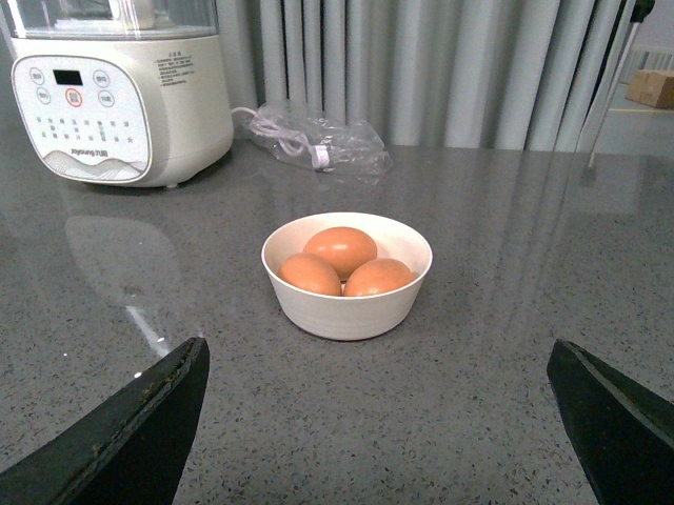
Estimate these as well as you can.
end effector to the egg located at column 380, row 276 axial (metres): 0.153
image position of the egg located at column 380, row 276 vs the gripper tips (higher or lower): higher
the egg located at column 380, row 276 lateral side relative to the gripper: right
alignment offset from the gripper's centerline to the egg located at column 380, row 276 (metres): 0.019 right, 0.076 down
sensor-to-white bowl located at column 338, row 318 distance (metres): 0.261
